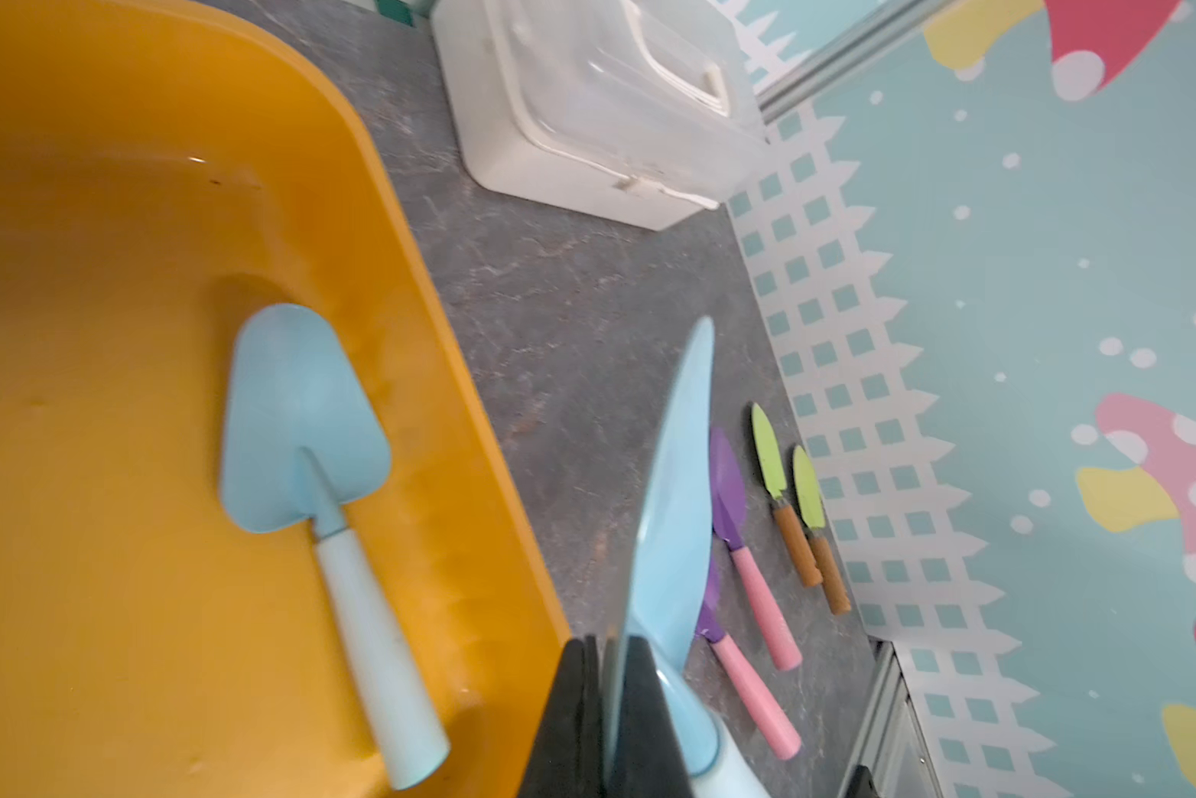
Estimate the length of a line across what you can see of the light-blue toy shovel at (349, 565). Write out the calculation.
Real size ≈ 19.1 cm
Endpoints: (238, 334), (443, 760)
Size in pixels = √((443 − 238)² + (760 − 334)²) = 473 px
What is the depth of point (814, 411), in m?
0.758
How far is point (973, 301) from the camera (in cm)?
62.1
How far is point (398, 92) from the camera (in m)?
0.341
